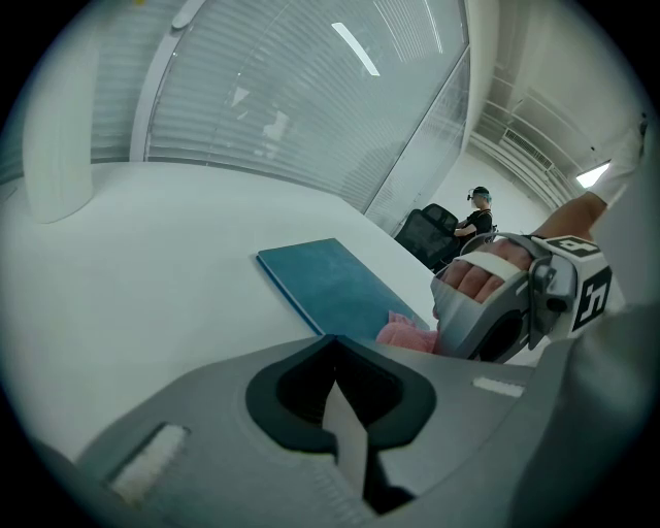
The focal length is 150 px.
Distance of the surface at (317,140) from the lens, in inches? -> 17.2 inches
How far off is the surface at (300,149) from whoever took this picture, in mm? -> 424 millimetres
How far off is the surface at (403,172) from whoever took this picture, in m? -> 1.026 metres
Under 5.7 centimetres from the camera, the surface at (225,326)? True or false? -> false
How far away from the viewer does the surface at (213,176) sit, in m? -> 0.255 metres
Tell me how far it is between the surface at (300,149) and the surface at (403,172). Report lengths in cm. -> 93.2 centimetres
